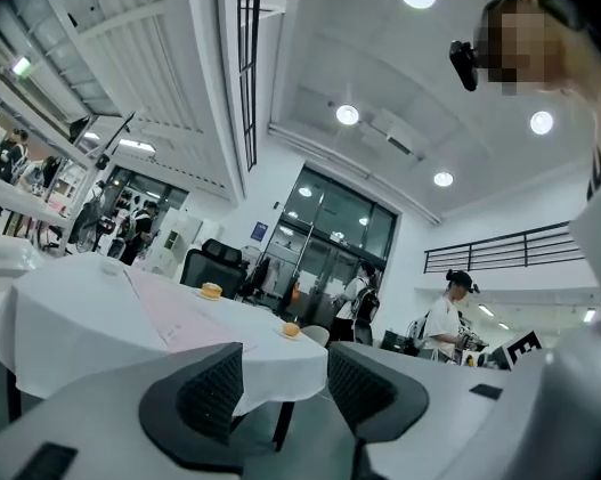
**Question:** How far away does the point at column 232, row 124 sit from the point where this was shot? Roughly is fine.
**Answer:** The distance from the camera to the point at column 232, row 124 is 207 centimetres.

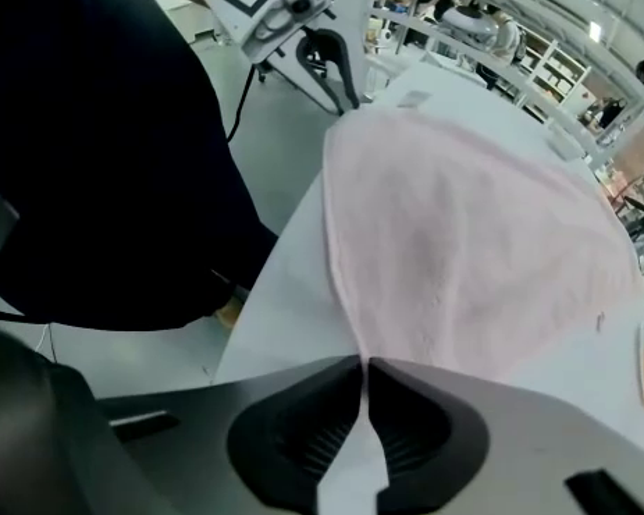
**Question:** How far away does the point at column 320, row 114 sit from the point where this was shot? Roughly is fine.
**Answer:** The distance from the camera to the point at column 320, row 114 is 146 centimetres.

